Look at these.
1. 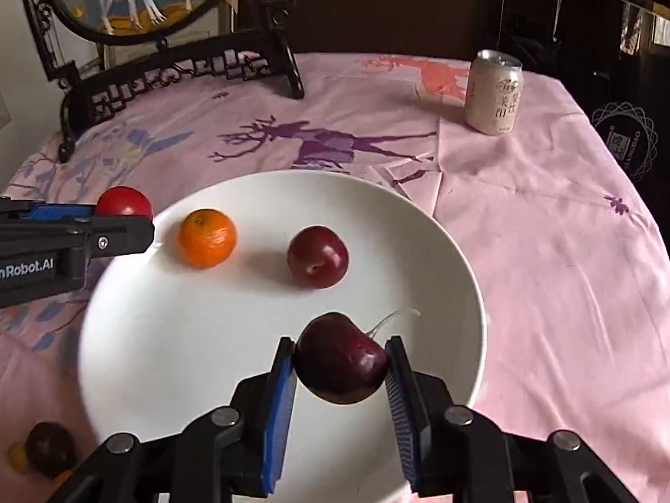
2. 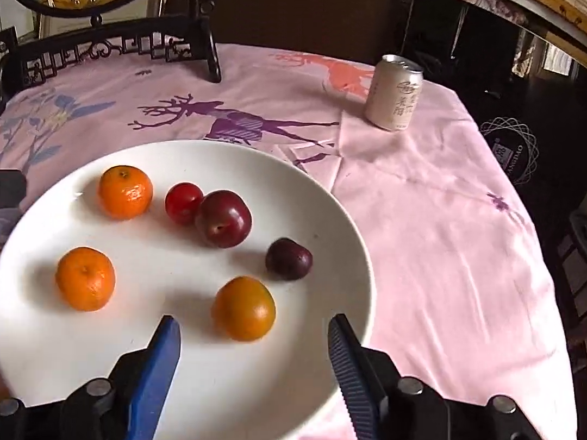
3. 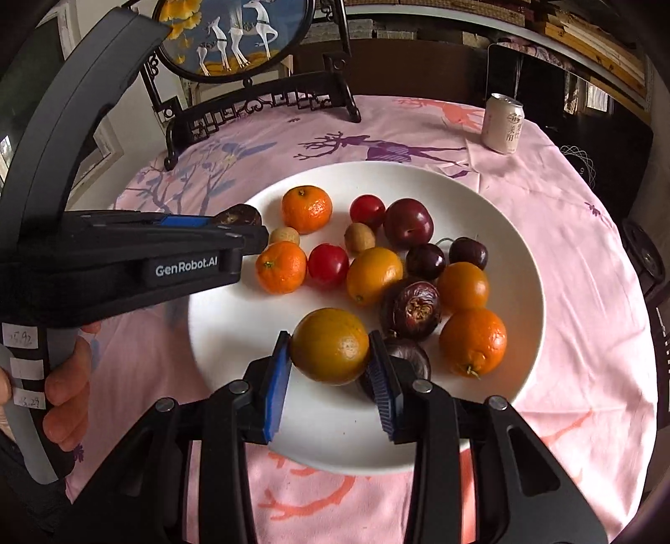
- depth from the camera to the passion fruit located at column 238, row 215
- Estimated at 0.172 m.
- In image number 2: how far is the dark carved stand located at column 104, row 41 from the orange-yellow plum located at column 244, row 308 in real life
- Straight line: 0.494 m.
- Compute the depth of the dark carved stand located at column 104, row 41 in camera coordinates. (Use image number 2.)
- 0.430 m, roughly.
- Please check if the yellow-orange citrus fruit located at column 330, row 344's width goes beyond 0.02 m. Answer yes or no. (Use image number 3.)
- yes
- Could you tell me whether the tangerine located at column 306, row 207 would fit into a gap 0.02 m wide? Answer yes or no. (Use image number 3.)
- no
